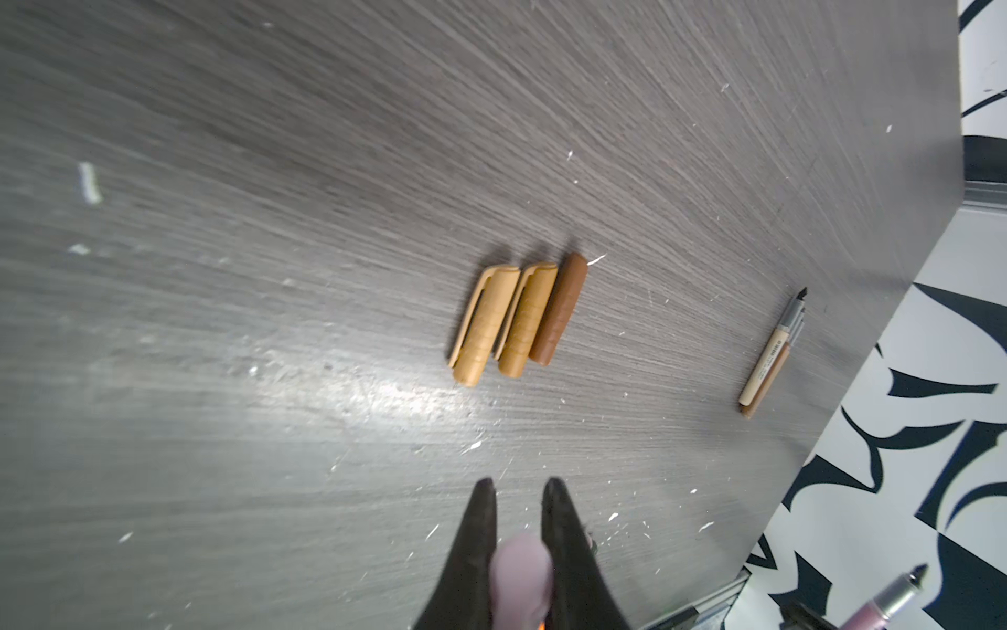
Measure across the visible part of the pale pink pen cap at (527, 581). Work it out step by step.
Physical size ~ 1.1 cm
Edge pixels: (490, 581), (552, 581)
Apparent size = 552 - 490 = 62 px
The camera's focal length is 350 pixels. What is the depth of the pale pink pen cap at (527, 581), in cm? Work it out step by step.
Distance = focal length * physical size / apparent size = 350 * 1.1 / 62 = 6.2 cm
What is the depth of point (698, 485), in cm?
39.8
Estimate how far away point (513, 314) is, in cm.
17.4
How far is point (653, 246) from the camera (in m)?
0.22
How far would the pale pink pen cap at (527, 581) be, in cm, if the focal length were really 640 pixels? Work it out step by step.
Distance = focal length * physical size / apparent size = 640 * 1.1 / 62 = 11.4 cm
